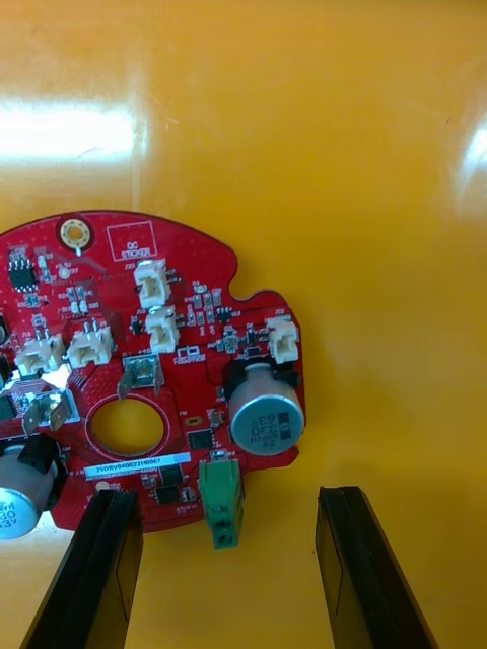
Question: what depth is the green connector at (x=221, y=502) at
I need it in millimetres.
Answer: Depth: 99mm.

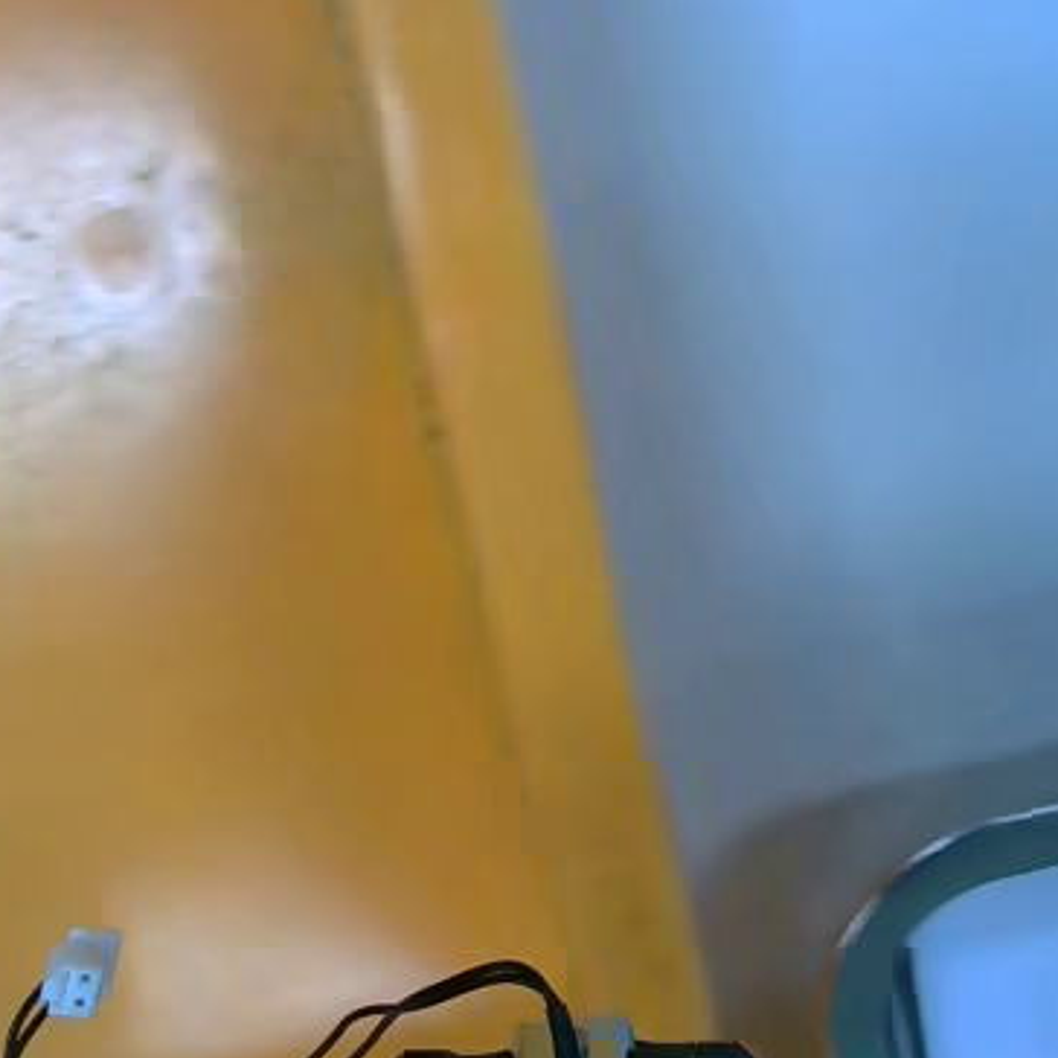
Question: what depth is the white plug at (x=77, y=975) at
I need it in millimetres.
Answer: Depth: 225mm.

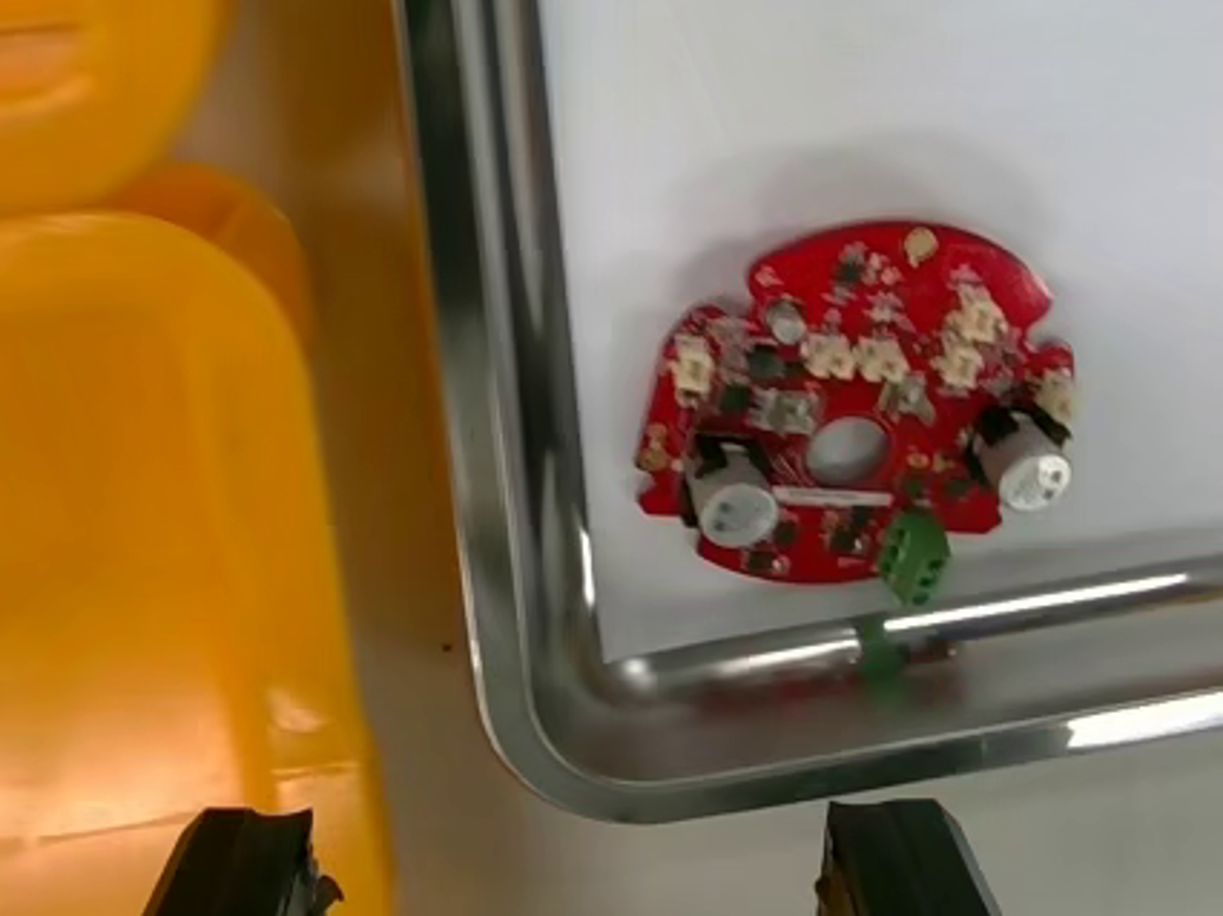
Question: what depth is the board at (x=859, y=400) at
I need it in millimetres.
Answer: Depth: 235mm.

